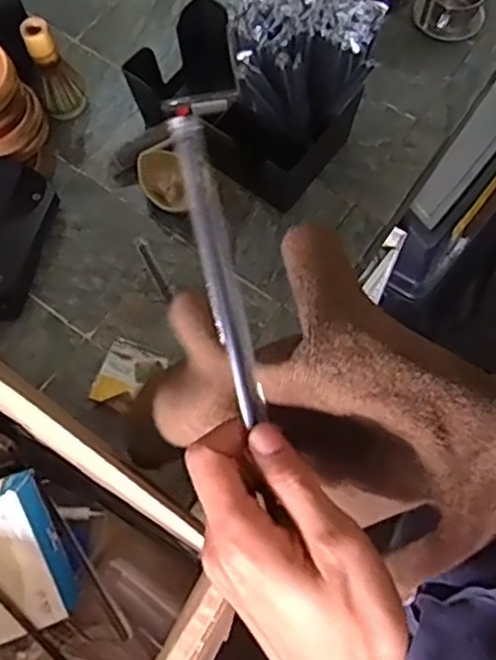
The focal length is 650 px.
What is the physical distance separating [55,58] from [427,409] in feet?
2.00

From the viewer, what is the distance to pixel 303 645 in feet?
1.01

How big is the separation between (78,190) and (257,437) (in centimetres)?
53.6

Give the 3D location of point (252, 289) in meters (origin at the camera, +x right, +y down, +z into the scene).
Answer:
(0.005, -0.051, 0.723)

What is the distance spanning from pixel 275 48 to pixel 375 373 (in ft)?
1.21

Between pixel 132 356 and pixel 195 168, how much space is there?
0.38 meters

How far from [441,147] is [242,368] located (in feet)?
1.85

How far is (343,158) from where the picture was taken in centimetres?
77.1

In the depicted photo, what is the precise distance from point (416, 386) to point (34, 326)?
503mm

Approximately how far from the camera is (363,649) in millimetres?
301

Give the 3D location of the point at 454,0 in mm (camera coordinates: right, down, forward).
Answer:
(286, -458, 831)

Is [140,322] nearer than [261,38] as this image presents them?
No

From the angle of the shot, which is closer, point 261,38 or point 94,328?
point 261,38

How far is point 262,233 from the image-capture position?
0.74 m

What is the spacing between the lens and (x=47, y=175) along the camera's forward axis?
76.2cm

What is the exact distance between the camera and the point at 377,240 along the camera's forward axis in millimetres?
747

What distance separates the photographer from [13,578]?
0.54 metres

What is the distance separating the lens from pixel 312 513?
306 millimetres

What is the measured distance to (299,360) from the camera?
0.32 meters

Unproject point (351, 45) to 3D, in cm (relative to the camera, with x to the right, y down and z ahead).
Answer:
(9.5, -26.5, 56.3)
